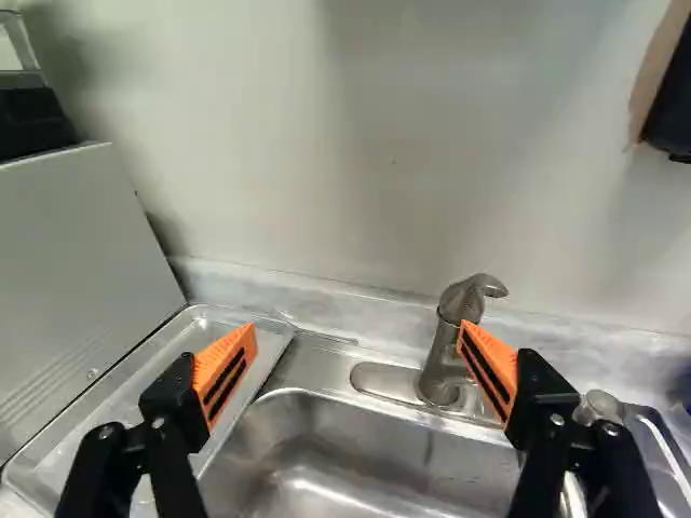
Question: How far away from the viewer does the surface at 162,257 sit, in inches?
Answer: 17.5

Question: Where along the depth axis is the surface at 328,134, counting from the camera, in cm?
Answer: 32.9

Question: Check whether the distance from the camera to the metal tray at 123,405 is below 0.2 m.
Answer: Nope.

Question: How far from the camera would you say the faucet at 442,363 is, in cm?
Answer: 31.1

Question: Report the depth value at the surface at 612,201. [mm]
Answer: 288

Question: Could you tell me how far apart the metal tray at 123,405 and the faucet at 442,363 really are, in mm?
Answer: 451

